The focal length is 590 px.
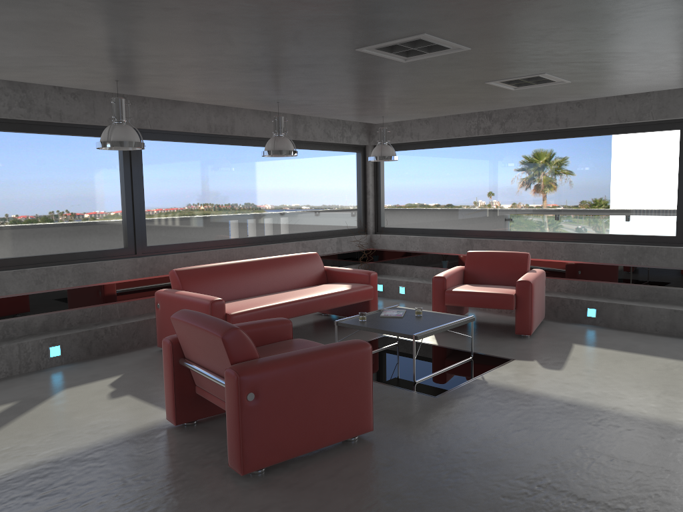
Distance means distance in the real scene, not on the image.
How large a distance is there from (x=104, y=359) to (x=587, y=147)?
6.38 metres

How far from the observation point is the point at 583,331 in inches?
274

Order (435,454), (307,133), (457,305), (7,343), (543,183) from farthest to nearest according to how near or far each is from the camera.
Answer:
1. (307,133)
2. (543,183)
3. (457,305)
4. (7,343)
5. (435,454)

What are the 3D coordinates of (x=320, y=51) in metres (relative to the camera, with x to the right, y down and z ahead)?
(-0.14, -1.40, 4.06)

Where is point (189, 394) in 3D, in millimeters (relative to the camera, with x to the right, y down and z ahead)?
(-1099, 998, 4265)

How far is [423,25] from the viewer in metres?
3.45

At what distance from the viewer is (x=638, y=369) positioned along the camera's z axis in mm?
5481

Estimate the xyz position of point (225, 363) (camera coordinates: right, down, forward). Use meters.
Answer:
(-0.71, 0.66, 3.63)

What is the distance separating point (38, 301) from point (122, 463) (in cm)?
303

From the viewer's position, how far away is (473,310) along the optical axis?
27.3 ft

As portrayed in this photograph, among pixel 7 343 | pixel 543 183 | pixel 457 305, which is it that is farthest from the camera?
pixel 543 183

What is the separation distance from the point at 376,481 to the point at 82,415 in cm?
248

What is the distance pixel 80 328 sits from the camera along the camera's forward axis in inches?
246

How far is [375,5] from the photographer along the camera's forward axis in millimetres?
3070

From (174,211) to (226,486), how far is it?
15.1 feet

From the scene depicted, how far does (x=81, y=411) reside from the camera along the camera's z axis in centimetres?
465

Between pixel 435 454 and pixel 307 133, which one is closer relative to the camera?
pixel 435 454

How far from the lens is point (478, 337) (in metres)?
6.79

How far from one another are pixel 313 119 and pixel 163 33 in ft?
17.7

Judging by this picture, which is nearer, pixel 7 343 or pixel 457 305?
pixel 7 343

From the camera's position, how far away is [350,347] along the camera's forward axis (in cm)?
390

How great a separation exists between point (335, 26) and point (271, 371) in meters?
2.06

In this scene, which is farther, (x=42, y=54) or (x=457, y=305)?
(x=457, y=305)
